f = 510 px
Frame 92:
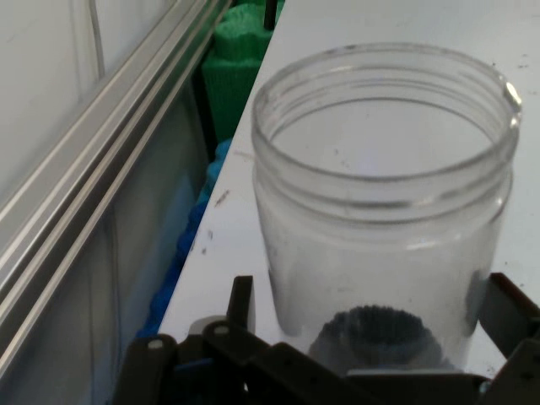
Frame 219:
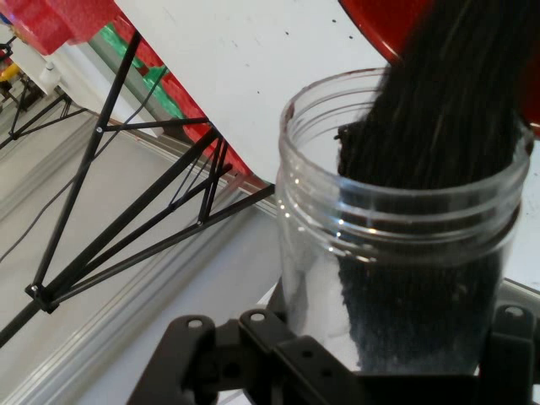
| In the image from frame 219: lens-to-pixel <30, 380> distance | 101 cm |
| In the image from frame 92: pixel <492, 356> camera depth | 26 cm |
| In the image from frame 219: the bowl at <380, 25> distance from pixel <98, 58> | 108 cm |
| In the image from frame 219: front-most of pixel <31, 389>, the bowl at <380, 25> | the bowl at <380, 25> |
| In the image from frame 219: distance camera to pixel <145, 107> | 125 cm |
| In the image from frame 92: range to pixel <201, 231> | 36 cm |
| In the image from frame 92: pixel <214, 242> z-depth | 35 cm |
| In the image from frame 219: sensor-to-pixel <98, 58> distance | 117 cm |
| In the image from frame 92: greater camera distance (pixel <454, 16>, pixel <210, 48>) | pixel <210, 48> |
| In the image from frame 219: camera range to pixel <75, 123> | 272 cm |
